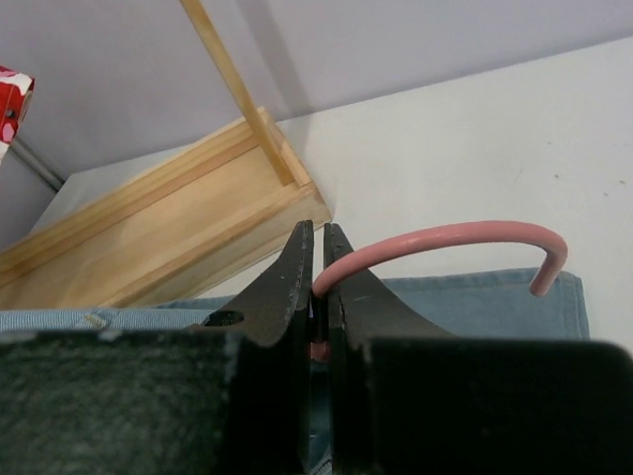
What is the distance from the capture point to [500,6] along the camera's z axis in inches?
19.88

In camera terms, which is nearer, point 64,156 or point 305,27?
point 305,27

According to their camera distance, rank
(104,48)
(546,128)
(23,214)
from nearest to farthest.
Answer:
(546,128)
(104,48)
(23,214)

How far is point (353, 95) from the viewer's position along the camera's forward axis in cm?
59.4

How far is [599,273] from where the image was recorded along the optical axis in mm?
332

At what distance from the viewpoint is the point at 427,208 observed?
0.441 meters

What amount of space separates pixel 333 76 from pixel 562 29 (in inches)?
11.42

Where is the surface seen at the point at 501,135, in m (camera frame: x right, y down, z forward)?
(0.208, -0.114, 0.472)

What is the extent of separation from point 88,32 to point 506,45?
0.558 meters

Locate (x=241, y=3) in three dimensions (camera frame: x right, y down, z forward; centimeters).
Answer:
(-9.6, -29.6, 53.3)

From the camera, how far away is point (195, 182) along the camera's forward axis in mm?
658

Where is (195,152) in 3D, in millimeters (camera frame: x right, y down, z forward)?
(-183, -127, 634)

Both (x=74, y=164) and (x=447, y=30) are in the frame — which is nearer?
(x=447, y=30)

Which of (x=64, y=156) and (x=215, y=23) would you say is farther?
(x=64, y=156)

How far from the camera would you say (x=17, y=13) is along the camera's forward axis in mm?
571

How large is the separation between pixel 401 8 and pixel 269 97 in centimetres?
21.1

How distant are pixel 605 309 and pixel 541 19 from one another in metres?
0.379

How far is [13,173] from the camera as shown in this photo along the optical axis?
0.744 metres

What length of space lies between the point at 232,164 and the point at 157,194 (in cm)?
12.5

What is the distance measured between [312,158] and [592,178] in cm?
32.4

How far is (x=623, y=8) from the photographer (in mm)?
493

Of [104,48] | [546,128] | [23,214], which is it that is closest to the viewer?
[546,128]

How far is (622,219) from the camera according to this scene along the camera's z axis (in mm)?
355
